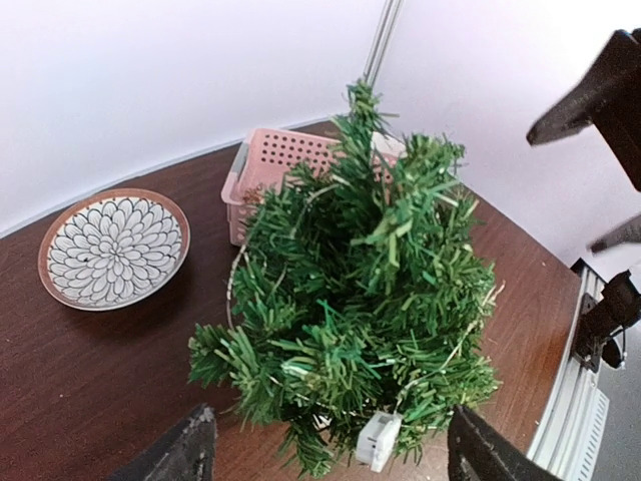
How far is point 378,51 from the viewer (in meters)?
0.773

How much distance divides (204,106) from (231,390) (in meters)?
0.491

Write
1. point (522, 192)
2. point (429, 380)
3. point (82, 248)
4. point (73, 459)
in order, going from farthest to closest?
point (522, 192) → point (82, 248) → point (73, 459) → point (429, 380)

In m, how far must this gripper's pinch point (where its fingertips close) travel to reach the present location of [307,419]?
0.108

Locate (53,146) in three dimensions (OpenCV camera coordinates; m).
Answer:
(-0.419, -0.158, 0.376)

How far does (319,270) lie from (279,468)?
21.3 cm

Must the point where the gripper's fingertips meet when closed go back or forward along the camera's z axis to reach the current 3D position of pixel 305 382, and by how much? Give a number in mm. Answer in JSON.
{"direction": "forward", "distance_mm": 34}

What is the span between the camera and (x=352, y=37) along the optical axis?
2.297 ft

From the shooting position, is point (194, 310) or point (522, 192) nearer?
point (194, 310)

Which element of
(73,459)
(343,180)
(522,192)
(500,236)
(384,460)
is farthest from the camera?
(522,192)

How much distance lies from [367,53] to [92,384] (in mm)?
896

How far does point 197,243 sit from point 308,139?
250 millimetres

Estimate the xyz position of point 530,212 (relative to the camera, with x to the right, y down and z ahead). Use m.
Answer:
(0.473, -0.089, 0.698)

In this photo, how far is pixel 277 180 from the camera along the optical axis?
0.564 meters

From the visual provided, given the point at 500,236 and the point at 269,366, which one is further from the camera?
the point at 500,236

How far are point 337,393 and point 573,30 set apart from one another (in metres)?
0.774

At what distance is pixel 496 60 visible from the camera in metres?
0.605

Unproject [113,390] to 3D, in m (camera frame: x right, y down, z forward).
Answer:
(-0.222, 0.143, 0.278)

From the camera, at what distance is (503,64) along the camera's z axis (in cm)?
59.8

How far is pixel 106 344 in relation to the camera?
0.309 meters

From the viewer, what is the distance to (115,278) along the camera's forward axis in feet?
1.167

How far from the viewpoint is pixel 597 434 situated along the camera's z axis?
349 mm

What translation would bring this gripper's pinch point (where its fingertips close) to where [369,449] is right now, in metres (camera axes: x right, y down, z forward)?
(0.016, 0.033, 0.035)

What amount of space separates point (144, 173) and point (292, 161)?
0.268m

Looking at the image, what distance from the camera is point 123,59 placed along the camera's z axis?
0.385 m

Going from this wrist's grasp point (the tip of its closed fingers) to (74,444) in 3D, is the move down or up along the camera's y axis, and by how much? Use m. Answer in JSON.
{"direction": "down", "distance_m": 0.136}
